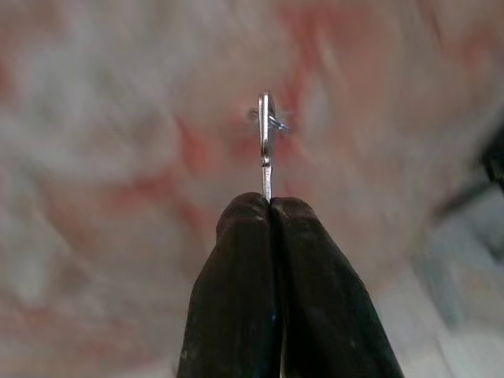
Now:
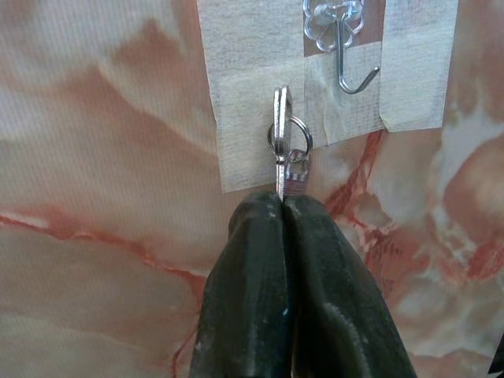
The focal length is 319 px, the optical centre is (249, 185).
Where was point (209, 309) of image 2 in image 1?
on the gripper
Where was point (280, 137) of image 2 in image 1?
moved
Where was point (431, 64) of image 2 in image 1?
out of view
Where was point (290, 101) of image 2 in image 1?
moved
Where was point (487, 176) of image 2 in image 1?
out of view
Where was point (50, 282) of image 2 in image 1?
out of view
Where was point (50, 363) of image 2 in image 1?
out of view
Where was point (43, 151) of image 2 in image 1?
out of view
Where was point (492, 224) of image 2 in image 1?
out of view
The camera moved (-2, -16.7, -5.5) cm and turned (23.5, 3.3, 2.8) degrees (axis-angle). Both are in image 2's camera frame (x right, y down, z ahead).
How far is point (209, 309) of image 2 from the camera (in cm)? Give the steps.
Same point in image 1: it moves with the camera, so can't triangulate
Depth ≈ 6.1 cm
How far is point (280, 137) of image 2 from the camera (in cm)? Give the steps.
Same point in image 1: it moved, so can't triangulate
Depth ≈ 10.8 cm
